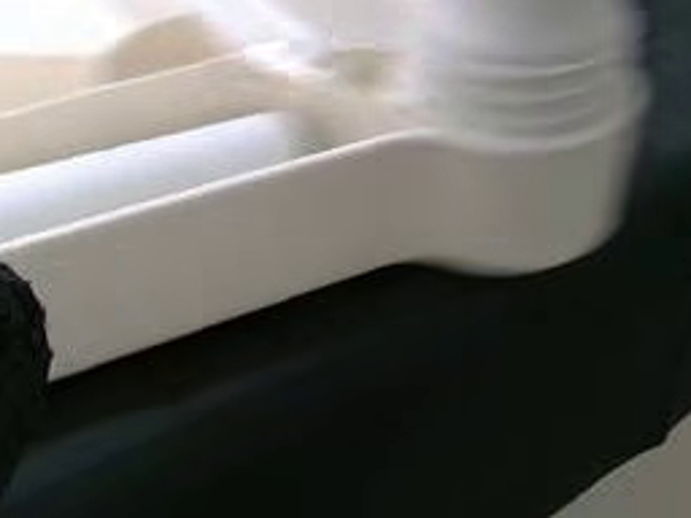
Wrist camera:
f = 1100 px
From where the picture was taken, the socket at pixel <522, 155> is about 23.9 centimetres away.
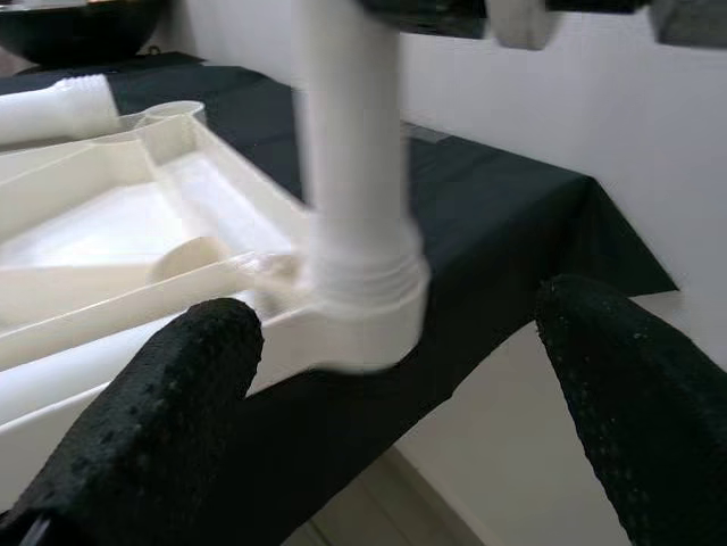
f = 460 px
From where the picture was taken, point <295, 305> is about 20.1 centimetres away.
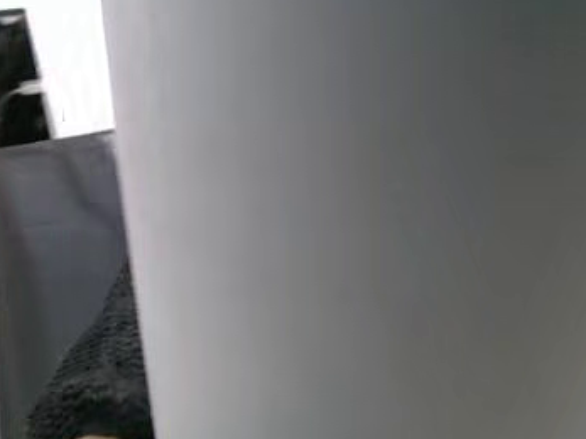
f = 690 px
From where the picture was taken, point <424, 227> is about 4.9 centimetres away.
